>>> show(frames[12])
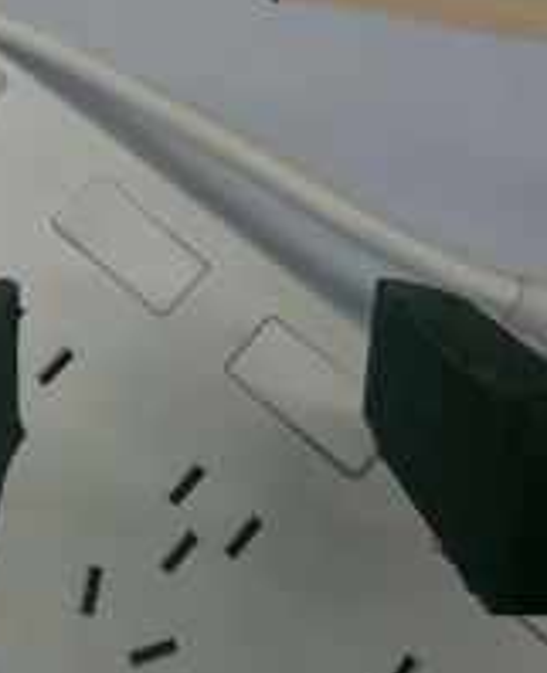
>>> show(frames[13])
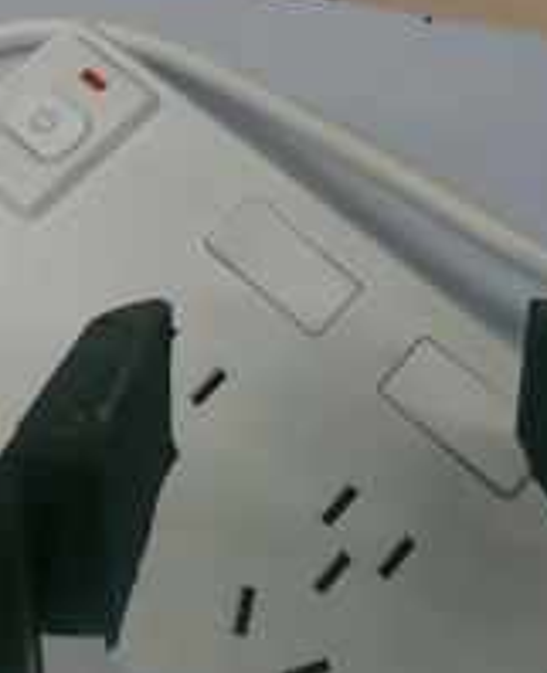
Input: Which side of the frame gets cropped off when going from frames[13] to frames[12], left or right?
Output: Left.
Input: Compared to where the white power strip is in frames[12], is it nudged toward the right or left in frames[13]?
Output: Right.
